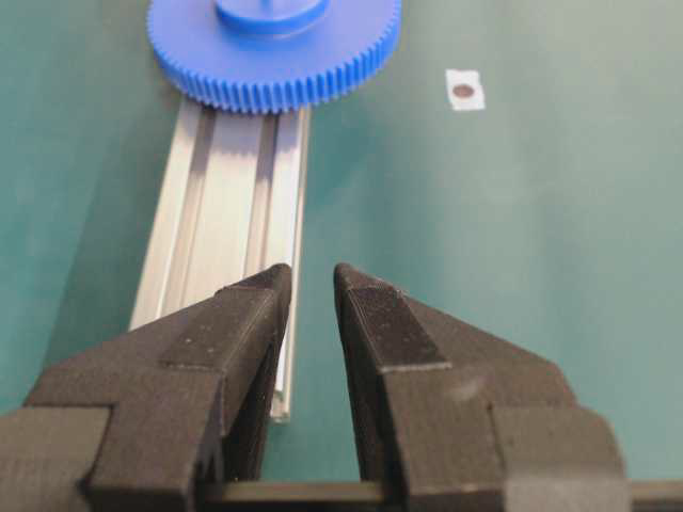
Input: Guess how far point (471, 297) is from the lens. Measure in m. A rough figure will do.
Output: 0.29 m
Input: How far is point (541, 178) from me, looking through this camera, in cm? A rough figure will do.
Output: 33 cm
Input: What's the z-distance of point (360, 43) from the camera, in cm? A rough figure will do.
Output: 32 cm
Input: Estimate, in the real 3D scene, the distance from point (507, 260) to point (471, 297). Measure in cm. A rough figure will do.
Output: 3 cm
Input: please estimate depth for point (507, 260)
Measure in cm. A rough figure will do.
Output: 30 cm
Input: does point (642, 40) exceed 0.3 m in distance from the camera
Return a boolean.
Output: True
